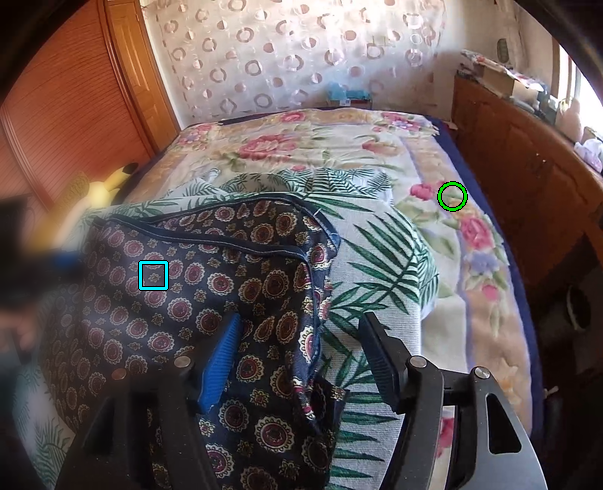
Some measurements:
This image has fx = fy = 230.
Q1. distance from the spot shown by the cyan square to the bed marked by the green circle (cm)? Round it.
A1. 72

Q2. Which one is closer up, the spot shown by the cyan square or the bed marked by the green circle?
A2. spot shown by the cyan square

